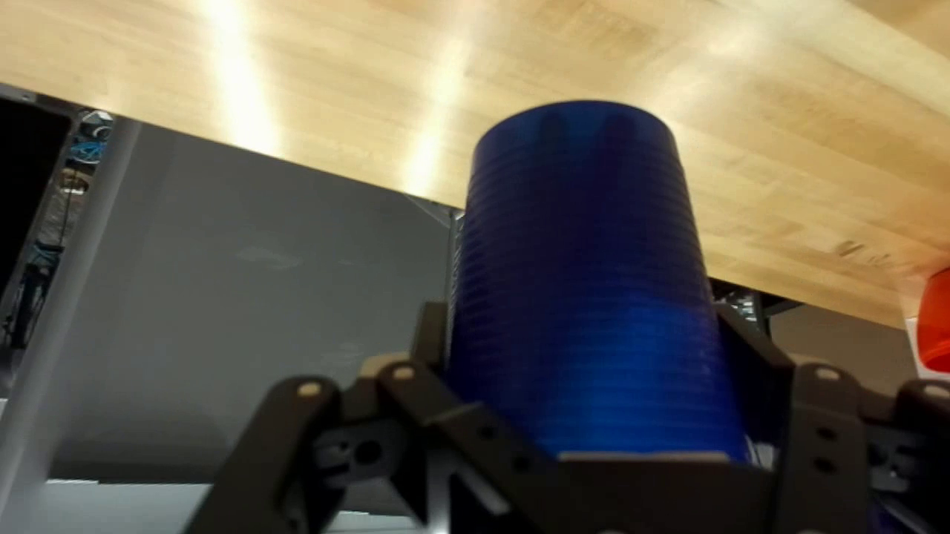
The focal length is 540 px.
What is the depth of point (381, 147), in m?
0.389
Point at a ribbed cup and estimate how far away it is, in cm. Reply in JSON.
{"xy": [586, 253], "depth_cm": 12.9}
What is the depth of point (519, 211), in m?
0.140
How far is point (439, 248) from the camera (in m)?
1.810
